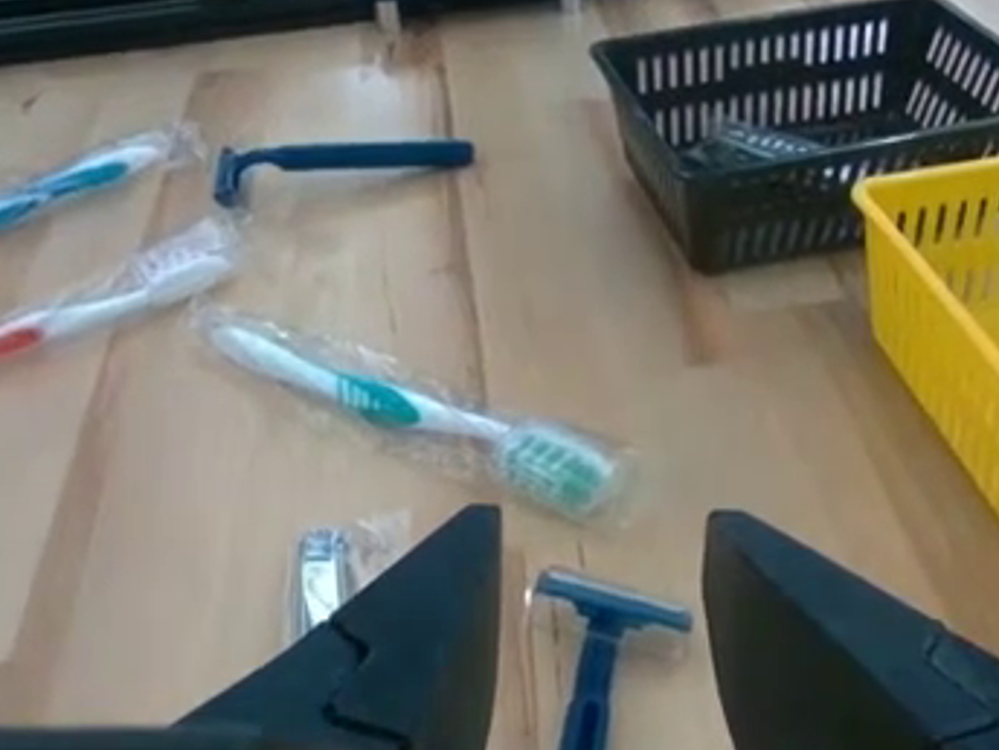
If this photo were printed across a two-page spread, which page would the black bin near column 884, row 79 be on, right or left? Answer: right
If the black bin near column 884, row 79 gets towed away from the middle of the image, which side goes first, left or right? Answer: right
